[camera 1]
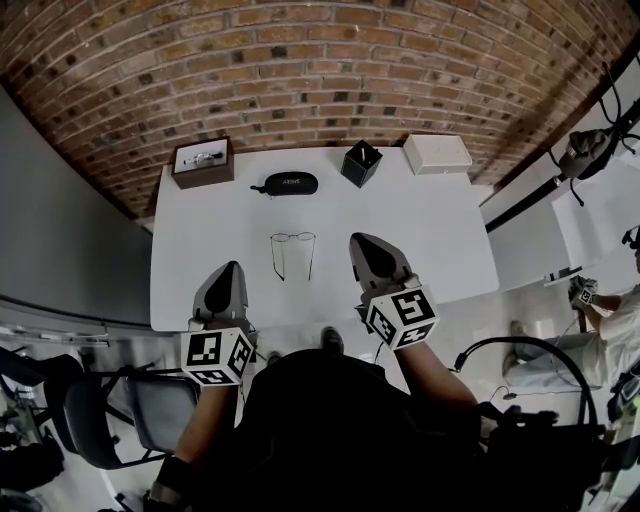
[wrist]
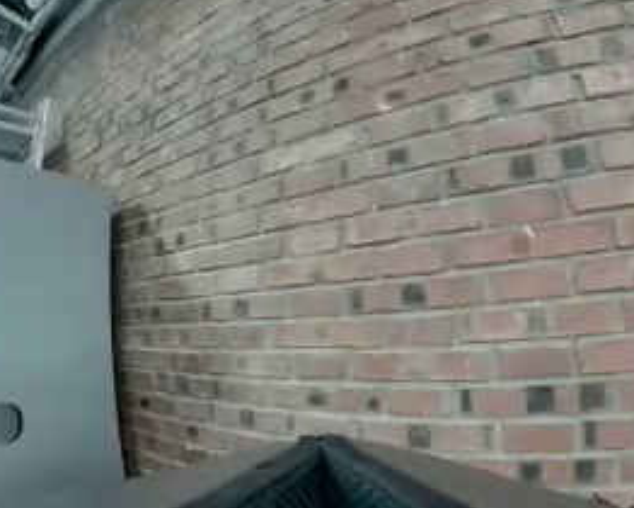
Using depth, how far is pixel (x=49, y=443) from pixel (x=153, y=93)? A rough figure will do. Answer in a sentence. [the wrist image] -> They're about 0.97 metres apart.
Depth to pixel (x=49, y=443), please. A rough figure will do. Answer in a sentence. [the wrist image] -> It's 0.66 metres away.
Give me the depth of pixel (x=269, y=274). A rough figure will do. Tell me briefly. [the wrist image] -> Somewhere near 0.72 metres.
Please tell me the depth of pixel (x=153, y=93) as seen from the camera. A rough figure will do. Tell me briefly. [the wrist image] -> Maybe 0.99 metres.
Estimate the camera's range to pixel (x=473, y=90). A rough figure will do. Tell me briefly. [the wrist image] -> 0.56 metres or so.
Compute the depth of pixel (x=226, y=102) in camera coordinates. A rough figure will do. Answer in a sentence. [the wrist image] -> I'd estimate 0.83 metres.
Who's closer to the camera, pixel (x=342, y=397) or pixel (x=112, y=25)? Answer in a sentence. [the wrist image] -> Pixel (x=342, y=397) is nearer.
